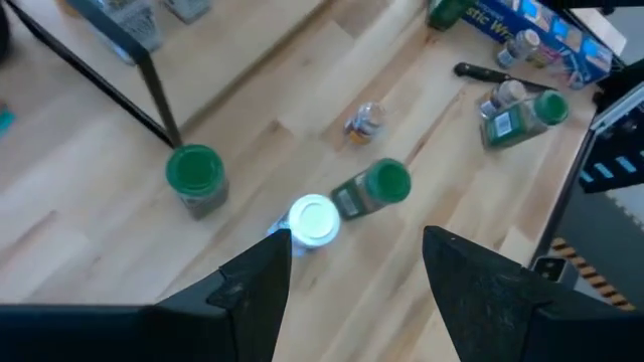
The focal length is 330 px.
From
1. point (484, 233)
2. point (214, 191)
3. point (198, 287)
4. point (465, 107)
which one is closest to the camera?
point (198, 287)

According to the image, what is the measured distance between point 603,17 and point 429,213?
62.2 centimetres

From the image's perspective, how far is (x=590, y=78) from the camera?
565 millimetres

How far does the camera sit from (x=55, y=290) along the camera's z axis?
30.1 centimetres

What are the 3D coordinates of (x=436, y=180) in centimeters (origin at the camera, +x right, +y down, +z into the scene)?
(15.8, -0.5, 45.8)

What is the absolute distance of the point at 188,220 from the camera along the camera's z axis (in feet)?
1.147

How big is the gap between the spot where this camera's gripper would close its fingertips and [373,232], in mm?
309

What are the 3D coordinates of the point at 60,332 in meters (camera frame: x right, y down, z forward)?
(-0.029, 0.016, 0.036)

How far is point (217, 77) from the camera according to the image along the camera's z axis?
13.85 inches

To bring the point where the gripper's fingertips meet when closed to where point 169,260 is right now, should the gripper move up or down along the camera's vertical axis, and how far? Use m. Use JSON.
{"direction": "down", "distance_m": 0.061}

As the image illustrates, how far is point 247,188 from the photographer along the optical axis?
0.377m

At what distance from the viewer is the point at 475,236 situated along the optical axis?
45.6 centimetres

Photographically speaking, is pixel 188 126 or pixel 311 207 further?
pixel 188 126

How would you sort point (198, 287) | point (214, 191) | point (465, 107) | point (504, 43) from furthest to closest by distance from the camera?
point (504, 43)
point (465, 107)
point (214, 191)
point (198, 287)

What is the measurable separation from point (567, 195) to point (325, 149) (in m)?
0.416

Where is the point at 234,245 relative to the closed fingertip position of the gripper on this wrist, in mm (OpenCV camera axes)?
(-108, 49, 248)

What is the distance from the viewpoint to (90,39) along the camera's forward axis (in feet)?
1.054

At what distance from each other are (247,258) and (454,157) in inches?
17.88

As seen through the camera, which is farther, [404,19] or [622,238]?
[622,238]

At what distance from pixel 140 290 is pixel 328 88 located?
0.324 metres

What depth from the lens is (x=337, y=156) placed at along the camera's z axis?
0.421m

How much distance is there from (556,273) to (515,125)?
204 millimetres

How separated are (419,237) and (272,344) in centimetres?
37.3

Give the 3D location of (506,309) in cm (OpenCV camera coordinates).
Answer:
(3.6, 2.5, 6.3)

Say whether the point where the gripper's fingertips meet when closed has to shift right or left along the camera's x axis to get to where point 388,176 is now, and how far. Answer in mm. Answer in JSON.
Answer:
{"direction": "right", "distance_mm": 52}

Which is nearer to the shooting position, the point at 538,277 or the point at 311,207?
the point at 538,277

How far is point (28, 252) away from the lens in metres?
0.302
